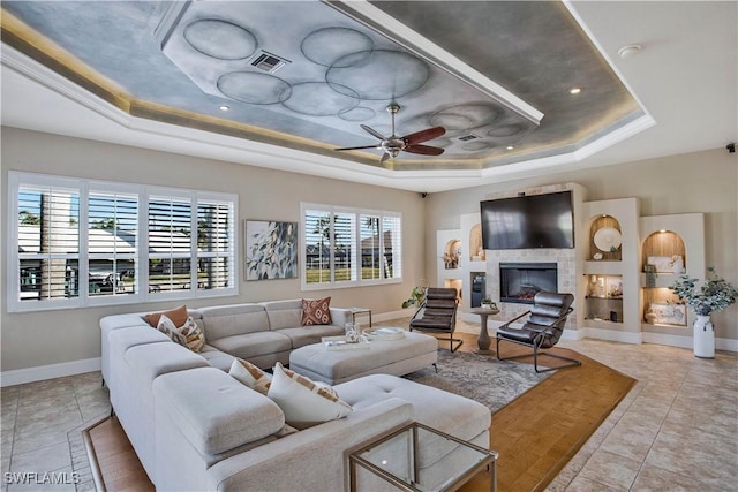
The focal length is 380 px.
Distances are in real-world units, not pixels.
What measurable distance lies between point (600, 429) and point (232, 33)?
4412 millimetres

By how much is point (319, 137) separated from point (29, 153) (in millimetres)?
3606

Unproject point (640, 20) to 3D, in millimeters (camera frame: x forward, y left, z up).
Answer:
(2549, -1802, 1500)

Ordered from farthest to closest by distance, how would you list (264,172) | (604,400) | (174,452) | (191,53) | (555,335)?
1. (264,172)
2. (555,335)
3. (604,400)
4. (191,53)
5. (174,452)

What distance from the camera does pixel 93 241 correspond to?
4.85m

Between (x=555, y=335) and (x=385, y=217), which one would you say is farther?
(x=385, y=217)

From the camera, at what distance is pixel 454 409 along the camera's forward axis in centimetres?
258

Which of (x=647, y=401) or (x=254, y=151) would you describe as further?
(x=254, y=151)

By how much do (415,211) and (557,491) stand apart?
23.5ft

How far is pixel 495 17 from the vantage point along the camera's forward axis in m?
2.96

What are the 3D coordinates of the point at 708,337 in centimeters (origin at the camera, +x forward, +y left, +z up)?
(523, -463, -124)

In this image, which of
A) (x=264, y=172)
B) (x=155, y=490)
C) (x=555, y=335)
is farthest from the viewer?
(x=264, y=172)

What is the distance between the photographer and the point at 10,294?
4375 millimetres

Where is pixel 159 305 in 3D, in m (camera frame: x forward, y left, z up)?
(5.33, 2.91, -0.83)

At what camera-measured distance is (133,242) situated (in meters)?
5.13

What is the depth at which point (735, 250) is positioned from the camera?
555 cm

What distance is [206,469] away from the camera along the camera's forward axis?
149cm

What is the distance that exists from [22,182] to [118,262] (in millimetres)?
1324

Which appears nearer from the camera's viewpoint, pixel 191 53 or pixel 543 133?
pixel 191 53

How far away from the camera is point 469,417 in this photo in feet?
8.37

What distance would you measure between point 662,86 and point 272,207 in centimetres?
536

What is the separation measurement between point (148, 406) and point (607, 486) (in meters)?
2.91

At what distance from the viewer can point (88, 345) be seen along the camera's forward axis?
4852mm
